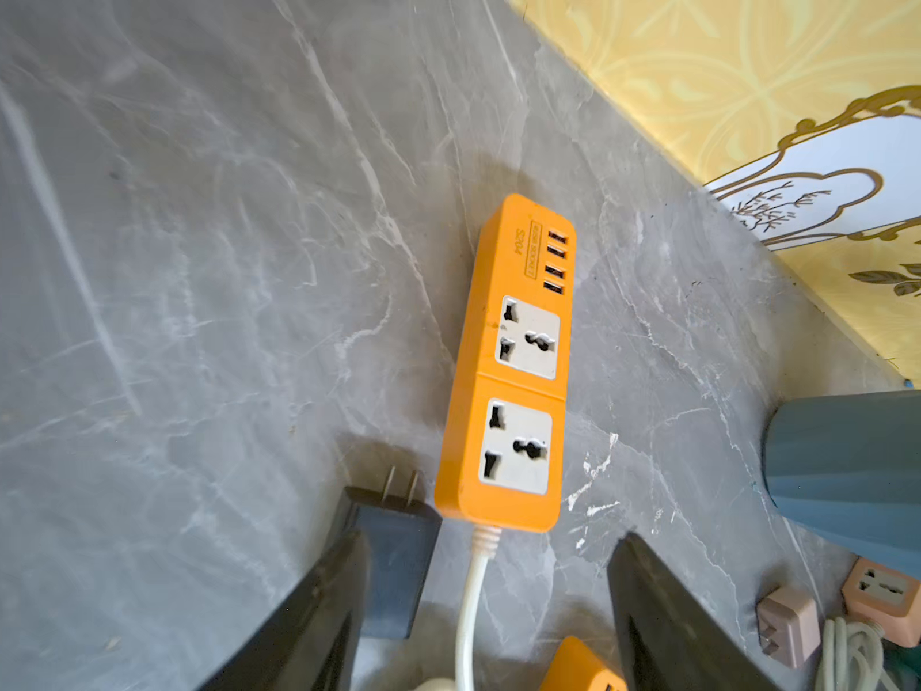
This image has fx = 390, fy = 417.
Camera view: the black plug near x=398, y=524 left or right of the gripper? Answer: Should be left.
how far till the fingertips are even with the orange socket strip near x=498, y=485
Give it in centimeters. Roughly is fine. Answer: Looks like 6 centimeters.
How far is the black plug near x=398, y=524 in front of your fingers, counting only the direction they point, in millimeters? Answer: That'd be 59 millimeters.
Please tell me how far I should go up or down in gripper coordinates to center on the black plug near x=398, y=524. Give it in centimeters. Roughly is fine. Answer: The gripper's vertical error to the black plug near x=398, y=524, expressed in its own frame, is 6 centimeters down.
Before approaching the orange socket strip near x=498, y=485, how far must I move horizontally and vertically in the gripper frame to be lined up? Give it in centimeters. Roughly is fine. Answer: You'd move 1 centimeter to the right and 4 centimeters down.
